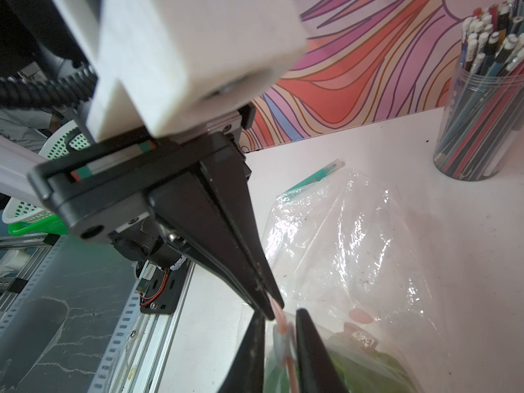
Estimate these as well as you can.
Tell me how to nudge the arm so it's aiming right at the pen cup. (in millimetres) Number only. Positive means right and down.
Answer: [240, -59]
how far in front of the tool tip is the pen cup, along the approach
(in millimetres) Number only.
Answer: 207
